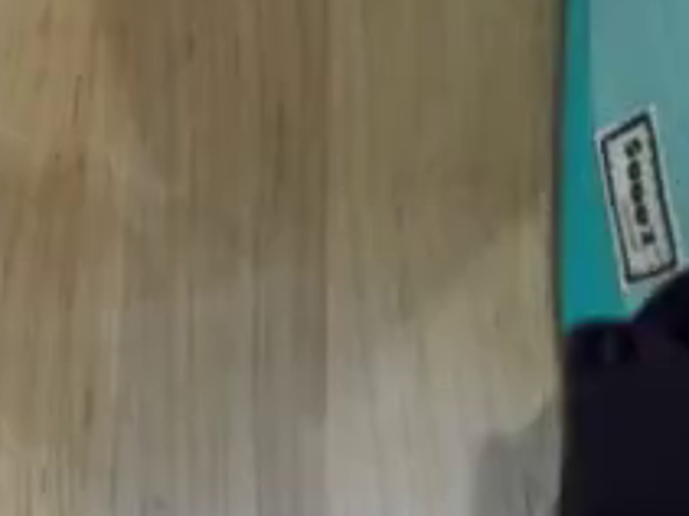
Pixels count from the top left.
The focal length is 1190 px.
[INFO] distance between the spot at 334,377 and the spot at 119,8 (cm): 11
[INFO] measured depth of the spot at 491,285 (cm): 28
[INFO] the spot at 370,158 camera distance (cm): 29
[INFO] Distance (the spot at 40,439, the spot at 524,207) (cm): 12
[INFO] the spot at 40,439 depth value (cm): 28
